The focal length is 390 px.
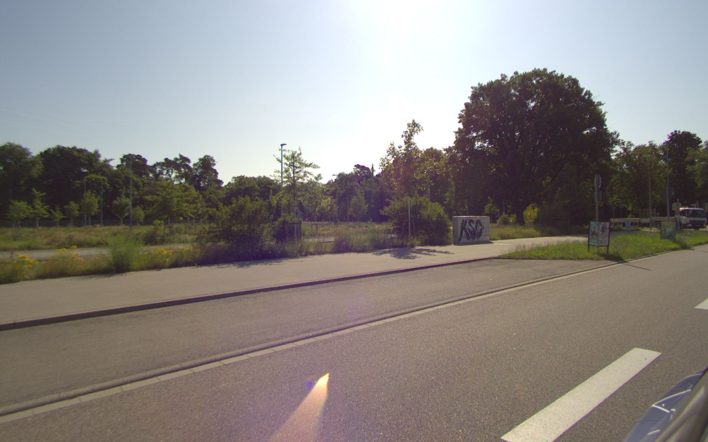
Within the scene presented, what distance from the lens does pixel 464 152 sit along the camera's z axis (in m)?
52.2

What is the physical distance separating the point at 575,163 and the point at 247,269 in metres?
45.1

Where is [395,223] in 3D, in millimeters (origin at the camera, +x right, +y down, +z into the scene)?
(2344, 132, 22527)

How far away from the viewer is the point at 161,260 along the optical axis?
1145 centimetres

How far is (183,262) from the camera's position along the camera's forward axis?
466 inches

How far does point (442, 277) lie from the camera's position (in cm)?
964

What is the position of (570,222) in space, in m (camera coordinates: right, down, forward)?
(17.34, 0.13, 31.90)

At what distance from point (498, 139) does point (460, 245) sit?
38611 millimetres

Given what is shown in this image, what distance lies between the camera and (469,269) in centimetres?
1100

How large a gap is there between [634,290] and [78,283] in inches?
462

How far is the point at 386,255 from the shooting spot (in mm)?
14400

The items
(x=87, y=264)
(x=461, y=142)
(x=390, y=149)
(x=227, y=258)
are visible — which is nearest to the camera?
(x=87, y=264)

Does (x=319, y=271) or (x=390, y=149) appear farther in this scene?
(x=390, y=149)

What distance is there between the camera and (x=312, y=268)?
10.8 meters

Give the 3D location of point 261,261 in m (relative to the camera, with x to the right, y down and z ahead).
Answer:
(-2.95, 1.25, 12.56)

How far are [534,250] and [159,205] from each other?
84.2 ft

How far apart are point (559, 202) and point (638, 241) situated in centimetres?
1313

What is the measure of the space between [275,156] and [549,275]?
1037cm

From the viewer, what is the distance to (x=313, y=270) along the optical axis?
10.4 meters

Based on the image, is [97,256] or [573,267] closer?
[97,256]

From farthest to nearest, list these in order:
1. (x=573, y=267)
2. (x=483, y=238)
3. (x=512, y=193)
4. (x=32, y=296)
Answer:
(x=512, y=193) → (x=483, y=238) → (x=573, y=267) → (x=32, y=296)

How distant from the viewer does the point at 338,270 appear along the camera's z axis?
10.5 meters

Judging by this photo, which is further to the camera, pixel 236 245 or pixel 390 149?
pixel 390 149
